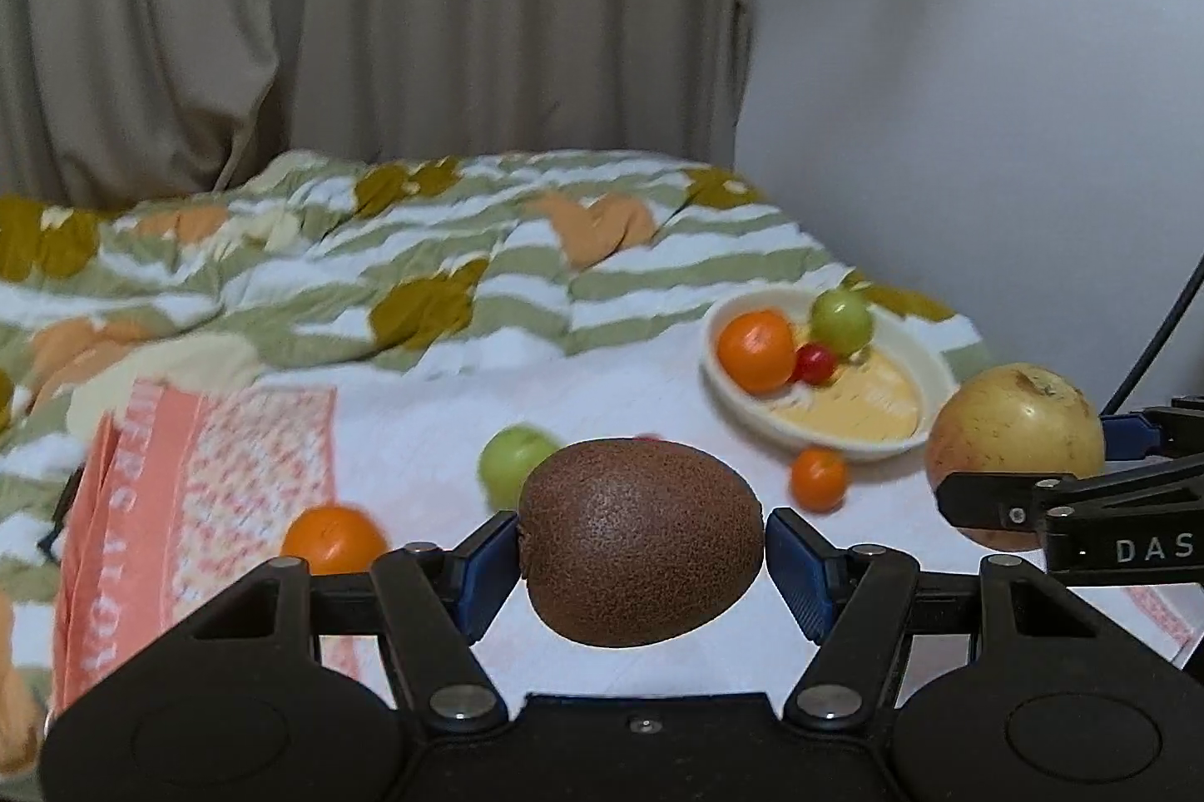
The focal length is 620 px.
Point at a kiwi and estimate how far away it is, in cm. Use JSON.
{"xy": [638, 536], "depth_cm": 12.9}
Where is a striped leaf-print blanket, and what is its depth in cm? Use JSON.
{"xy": [403, 269], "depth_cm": 88.2}
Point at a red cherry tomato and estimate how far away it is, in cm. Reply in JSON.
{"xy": [814, 363], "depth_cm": 45.2}
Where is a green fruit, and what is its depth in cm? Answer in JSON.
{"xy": [842, 318], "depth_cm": 47.3}
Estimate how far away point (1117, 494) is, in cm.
12.9
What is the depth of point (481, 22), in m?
1.202
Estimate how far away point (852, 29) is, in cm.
104.6
